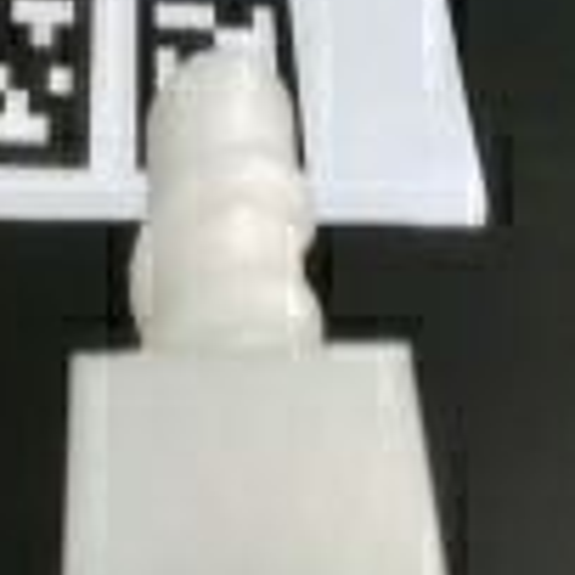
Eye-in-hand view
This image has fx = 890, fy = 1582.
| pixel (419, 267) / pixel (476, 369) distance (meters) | 0.022 |
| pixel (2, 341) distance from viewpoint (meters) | 0.215 |
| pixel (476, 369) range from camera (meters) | 0.232 |
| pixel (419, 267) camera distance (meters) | 0.243 |
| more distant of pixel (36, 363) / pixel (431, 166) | pixel (431, 166) |
